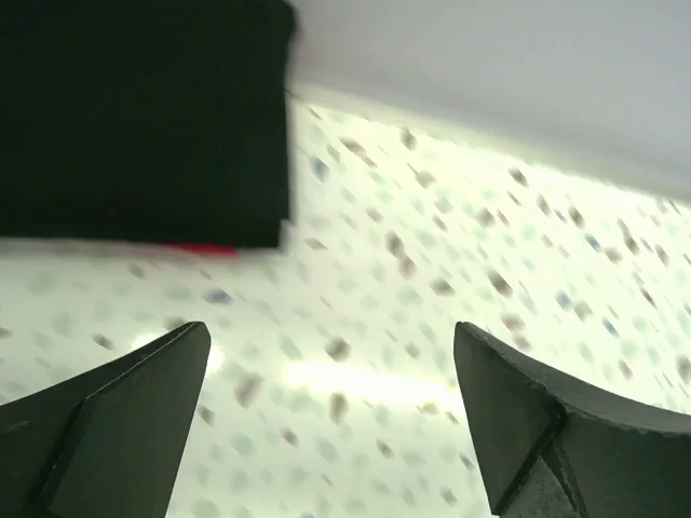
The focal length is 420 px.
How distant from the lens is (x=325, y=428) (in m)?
0.338

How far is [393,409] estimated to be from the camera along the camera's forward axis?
1.163ft

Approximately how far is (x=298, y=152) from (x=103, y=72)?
171 mm

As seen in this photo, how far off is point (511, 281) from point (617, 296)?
0.405 feet

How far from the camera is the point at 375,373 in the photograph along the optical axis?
360mm

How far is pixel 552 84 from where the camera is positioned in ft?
1.271

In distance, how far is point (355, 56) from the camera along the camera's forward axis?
1.305 feet

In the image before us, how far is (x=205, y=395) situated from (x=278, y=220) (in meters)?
0.149

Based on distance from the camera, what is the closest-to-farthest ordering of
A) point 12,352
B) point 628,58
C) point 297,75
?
point 12,352 → point 628,58 → point 297,75

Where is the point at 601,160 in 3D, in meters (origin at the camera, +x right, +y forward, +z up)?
(0.284, 0.475, 0.117)

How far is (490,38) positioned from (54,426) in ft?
1.295

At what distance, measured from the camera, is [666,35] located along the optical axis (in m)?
0.325

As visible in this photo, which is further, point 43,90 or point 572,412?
point 43,90

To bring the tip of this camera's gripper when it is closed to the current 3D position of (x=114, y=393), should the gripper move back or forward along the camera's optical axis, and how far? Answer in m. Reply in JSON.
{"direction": "back", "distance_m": 0.060}

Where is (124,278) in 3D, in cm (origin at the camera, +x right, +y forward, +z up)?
(-18.4, 33.8, -1.3)

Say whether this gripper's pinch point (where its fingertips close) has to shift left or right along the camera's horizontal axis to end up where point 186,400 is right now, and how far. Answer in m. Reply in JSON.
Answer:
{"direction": "left", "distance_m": 0.042}

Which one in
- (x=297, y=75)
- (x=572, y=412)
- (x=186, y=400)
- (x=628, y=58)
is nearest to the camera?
(x=572, y=412)

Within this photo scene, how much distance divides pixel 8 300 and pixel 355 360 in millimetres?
274

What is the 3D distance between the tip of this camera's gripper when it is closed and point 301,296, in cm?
22.0

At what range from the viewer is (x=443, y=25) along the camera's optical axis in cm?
34.9

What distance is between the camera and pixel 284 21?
374 mm

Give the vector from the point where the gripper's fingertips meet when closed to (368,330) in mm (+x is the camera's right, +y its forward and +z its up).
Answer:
(22, 221, -35)

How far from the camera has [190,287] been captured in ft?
1.140

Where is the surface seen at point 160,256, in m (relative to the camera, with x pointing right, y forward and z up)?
(-0.160, 0.349, 0.005)

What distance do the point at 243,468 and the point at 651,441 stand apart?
0.321 m

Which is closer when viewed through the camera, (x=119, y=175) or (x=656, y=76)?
(x=119, y=175)
